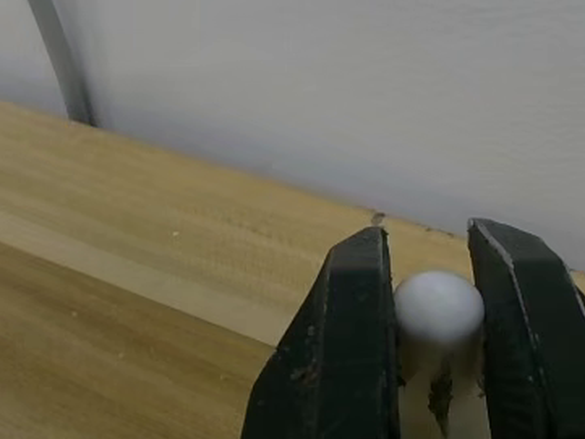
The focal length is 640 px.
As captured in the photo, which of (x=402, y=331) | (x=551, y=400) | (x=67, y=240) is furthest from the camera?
(x=67, y=240)

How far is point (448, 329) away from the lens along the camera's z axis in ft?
0.267

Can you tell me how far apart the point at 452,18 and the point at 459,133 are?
0.036 m

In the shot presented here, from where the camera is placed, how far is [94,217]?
0.652 ft

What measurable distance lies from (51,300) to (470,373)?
123 mm

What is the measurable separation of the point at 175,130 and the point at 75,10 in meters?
0.055

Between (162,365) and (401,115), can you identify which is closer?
(162,365)

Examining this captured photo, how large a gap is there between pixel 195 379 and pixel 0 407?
1.64 inches

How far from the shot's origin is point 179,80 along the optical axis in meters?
0.232

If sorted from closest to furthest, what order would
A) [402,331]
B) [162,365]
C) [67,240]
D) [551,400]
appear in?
[551,400]
[402,331]
[162,365]
[67,240]

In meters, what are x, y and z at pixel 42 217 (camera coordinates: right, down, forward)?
(-0.074, -0.001, 0.199)

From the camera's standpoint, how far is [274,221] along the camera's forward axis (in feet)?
0.646

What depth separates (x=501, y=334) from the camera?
2.95 inches

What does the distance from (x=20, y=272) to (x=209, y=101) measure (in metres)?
0.087

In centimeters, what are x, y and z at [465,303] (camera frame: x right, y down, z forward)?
(2.3, 1.1, 8.2)

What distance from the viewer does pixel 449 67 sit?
17.7cm

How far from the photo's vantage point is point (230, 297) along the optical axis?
0.170 meters

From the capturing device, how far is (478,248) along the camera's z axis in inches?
3.49

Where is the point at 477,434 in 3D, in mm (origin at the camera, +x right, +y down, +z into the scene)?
(26, 30, 87)

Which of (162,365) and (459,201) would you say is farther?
(459,201)

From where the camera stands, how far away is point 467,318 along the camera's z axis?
0.082 meters

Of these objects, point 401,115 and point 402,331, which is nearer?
point 402,331

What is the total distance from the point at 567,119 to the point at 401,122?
0.052 m
